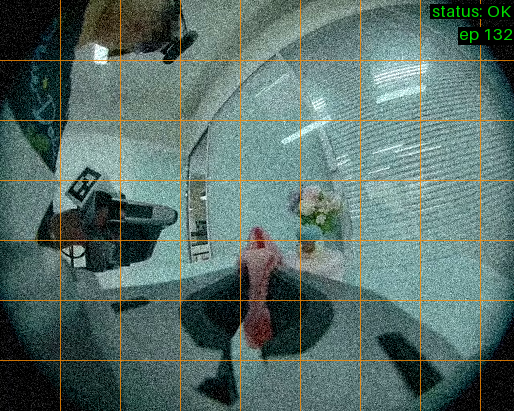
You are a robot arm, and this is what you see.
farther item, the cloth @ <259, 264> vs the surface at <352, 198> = The surface at <352, 198>
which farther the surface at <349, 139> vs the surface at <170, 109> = The surface at <170, 109>
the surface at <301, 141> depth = 20.3 inches
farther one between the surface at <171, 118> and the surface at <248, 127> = The surface at <171, 118>
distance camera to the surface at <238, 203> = 32.1 inches
